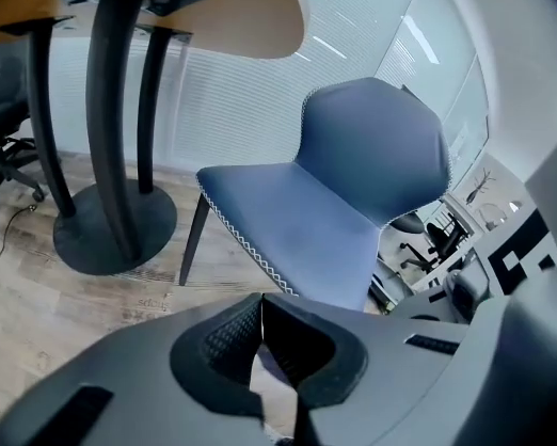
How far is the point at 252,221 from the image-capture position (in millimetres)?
248

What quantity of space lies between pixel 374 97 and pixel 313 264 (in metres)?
0.49

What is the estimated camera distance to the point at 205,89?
0.64m

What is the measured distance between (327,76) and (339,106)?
0.62 meters

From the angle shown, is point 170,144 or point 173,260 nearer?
point 173,260

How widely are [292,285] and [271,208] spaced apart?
0.15 meters

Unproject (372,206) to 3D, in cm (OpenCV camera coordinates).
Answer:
(27.3, -4.5, 43.7)

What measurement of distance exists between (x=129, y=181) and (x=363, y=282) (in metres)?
1.05

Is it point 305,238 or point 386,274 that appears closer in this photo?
point 305,238

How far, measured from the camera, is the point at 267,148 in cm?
99.4

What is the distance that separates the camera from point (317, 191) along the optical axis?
441 mm

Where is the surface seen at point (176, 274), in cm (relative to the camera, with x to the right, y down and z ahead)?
(-35.9, 19.1, 49.5)

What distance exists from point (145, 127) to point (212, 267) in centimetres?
63.2

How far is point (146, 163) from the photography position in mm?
556

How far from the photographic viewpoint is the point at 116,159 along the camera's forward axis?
0.738 feet

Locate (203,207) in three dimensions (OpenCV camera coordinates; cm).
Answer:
(-15.1, -3.1, 30.1)

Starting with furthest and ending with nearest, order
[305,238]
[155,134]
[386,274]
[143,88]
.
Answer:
[386,274], [155,134], [143,88], [305,238]

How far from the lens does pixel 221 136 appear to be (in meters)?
0.86

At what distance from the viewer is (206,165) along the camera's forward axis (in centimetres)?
96.9

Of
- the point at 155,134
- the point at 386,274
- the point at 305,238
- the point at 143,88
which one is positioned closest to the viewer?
the point at 305,238

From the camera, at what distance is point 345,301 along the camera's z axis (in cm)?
22.1

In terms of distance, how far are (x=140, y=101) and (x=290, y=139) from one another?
0.85 metres

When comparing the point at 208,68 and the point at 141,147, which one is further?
the point at 208,68
